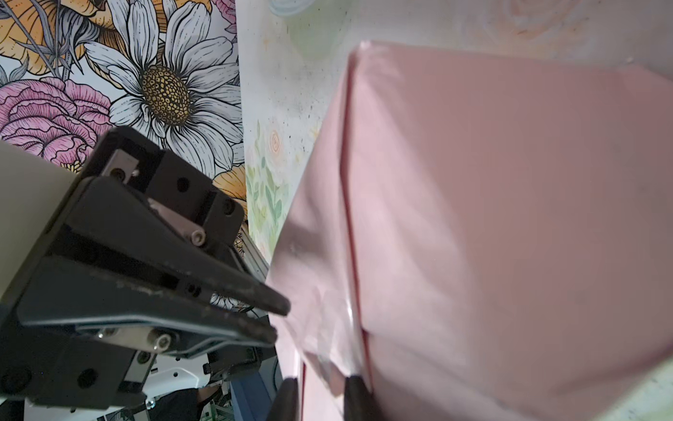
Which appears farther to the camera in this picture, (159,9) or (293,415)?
(159,9)

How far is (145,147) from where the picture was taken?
5.53 inches

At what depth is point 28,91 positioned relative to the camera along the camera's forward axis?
19.62 inches

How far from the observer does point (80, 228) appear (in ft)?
0.34

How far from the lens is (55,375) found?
0.11m

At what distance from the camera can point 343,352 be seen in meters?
0.09

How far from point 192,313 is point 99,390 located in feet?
0.26

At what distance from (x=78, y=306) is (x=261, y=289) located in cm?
5.8

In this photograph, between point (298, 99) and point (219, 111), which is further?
point (219, 111)

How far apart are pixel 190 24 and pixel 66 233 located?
606mm

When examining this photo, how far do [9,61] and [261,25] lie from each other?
40.0 centimetres

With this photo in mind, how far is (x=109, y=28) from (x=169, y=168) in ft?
1.83

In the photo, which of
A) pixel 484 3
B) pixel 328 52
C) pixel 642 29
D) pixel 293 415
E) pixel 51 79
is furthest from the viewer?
pixel 51 79

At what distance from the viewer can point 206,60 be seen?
2.018 feet

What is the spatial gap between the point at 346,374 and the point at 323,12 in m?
0.32

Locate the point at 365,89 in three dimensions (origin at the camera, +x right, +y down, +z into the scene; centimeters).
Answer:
(0.6, -2.3, 6.5)

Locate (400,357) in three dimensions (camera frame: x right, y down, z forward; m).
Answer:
(0.016, 0.034, 0.080)

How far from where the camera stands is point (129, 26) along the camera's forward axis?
1.763ft

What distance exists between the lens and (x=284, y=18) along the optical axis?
15.74 inches

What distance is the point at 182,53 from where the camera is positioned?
0.59 meters

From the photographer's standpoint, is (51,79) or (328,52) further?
(51,79)

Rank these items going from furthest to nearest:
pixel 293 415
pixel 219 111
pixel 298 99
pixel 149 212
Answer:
pixel 219 111 > pixel 298 99 > pixel 149 212 > pixel 293 415

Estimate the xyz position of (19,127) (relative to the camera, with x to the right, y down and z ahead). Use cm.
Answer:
(-52.4, -12.9, 50.7)
